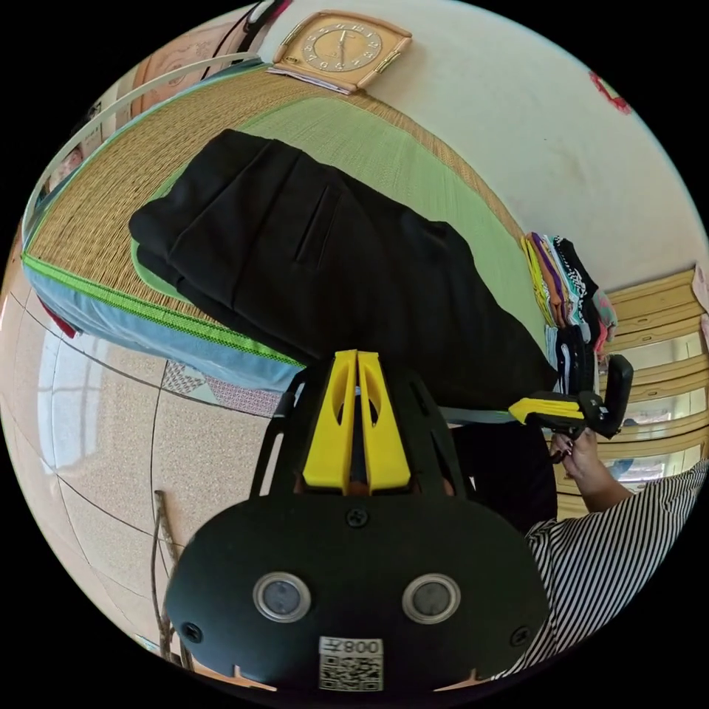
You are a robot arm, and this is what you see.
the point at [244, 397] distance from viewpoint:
815 millimetres.
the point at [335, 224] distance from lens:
247 millimetres.
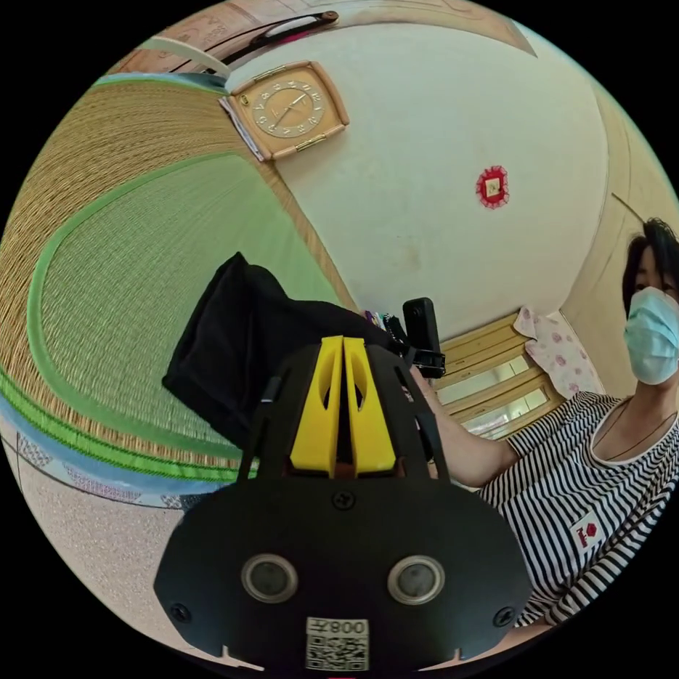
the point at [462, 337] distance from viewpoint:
2378 millimetres.
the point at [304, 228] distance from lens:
994 millimetres.
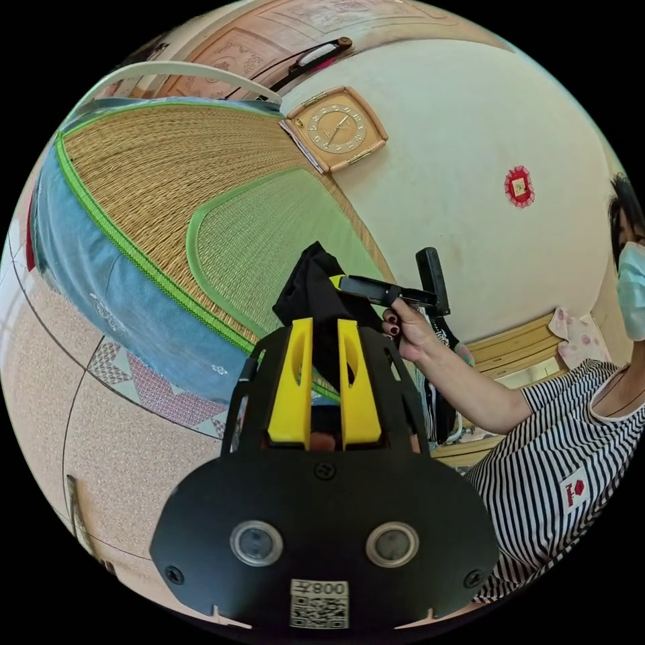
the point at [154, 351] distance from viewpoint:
281 millimetres.
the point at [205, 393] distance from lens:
386 millimetres.
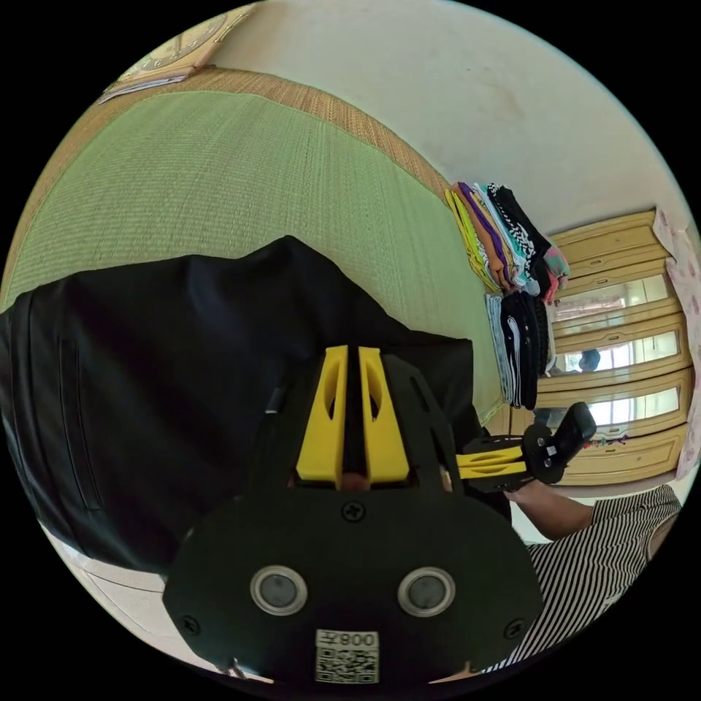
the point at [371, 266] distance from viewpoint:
367 millimetres.
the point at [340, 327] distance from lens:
269 millimetres.
